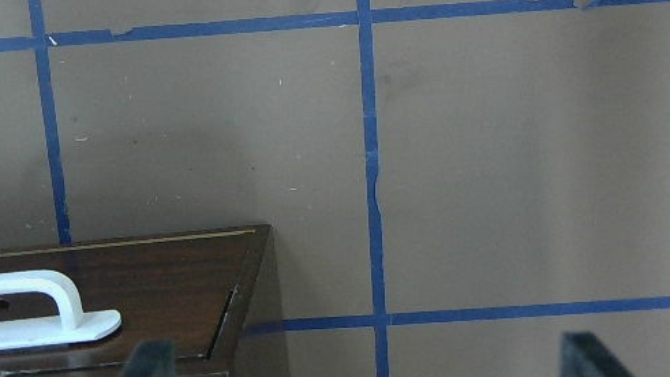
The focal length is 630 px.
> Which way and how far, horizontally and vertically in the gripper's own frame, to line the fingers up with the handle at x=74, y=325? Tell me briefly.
Shift 140 millimetres to the left and 68 millimetres down.
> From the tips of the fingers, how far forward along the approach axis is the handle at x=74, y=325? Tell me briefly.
Something like 165 millimetres.
